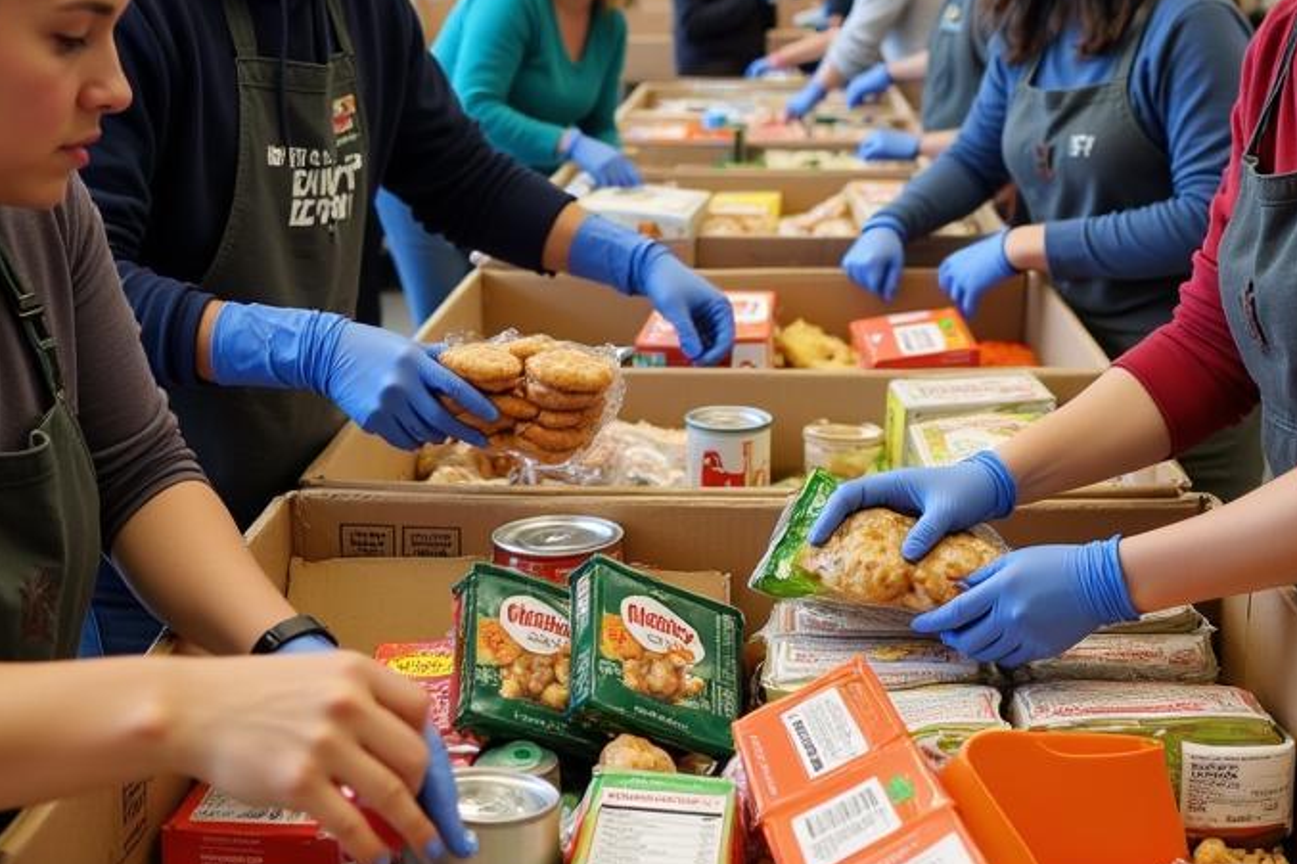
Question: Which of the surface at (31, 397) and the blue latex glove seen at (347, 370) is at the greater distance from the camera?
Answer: blue latex glove seen at (347, 370)

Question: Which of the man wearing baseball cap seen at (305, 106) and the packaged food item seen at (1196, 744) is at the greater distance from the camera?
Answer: man wearing baseball cap

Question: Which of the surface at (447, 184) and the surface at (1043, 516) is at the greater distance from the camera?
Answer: surface at (447, 184)

